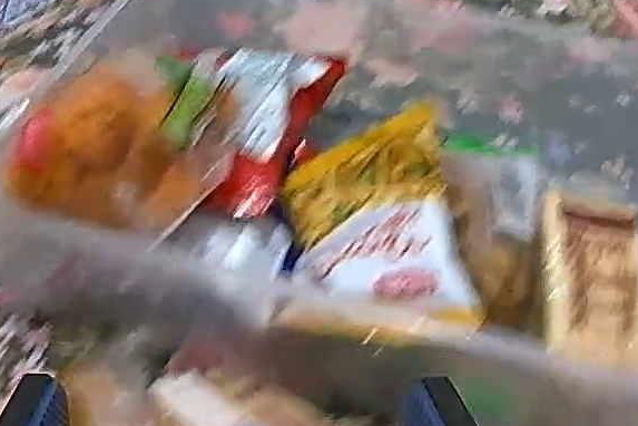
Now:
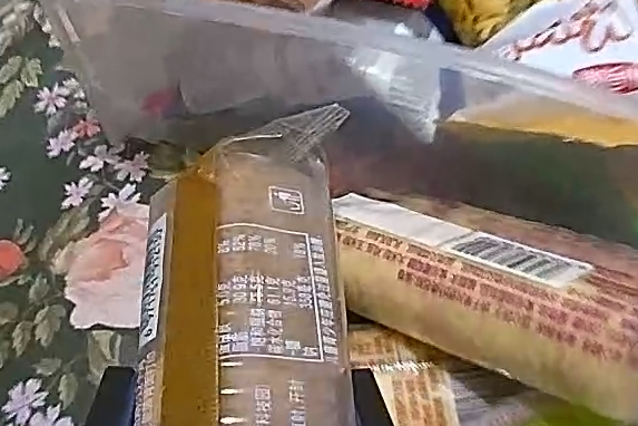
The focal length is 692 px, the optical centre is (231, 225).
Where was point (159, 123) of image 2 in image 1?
[60, 298]
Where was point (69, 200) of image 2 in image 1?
out of view
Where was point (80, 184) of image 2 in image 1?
out of view
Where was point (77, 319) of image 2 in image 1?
out of view
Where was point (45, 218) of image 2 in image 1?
out of view
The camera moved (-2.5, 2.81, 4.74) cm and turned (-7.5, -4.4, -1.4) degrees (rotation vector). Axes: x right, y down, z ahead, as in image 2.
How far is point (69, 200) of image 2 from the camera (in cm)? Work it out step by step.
In image 1: out of view, so can't triangulate
Estimated depth ≈ 23.1 cm
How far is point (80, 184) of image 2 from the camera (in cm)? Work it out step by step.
In image 1: out of view, so can't triangulate
Estimated depth ≈ 23.5 cm
